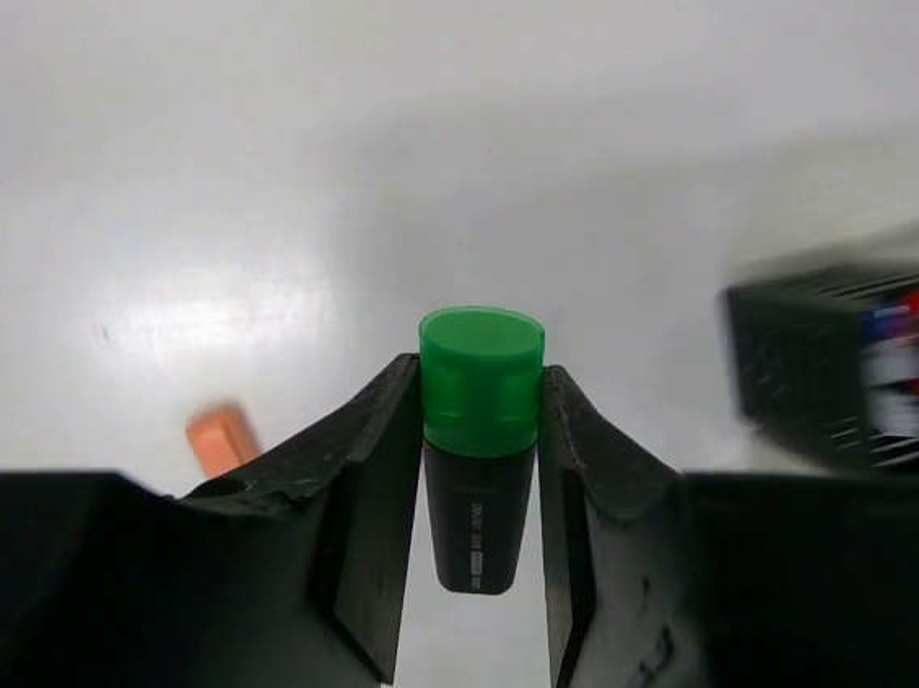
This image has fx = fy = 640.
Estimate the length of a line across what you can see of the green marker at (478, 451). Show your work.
Real size ≈ 1.5 cm
Endpoints: (425, 451), (534, 451)
Size in pixels = 534 − 425 = 109 px
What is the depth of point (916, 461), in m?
0.273
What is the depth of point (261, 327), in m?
0.307
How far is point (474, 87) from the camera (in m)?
0.318
